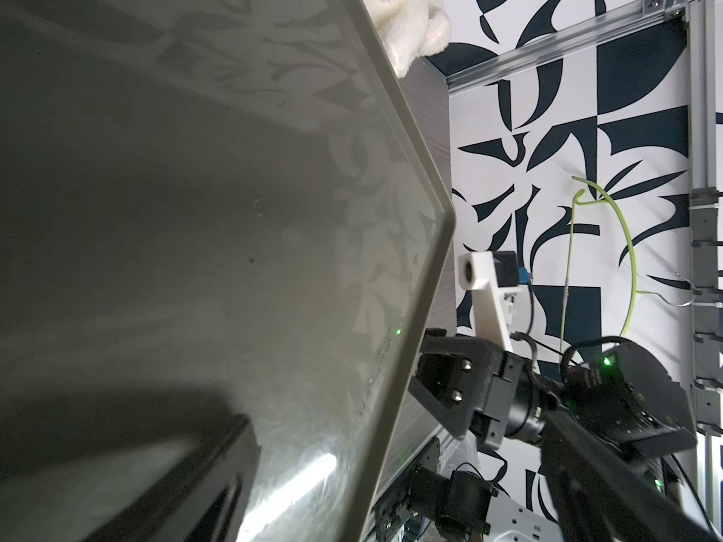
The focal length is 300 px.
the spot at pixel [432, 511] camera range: 480 millimeters
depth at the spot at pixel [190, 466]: 77 millimeters
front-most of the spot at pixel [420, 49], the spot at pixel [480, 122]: the spot at pixel [420, 49]
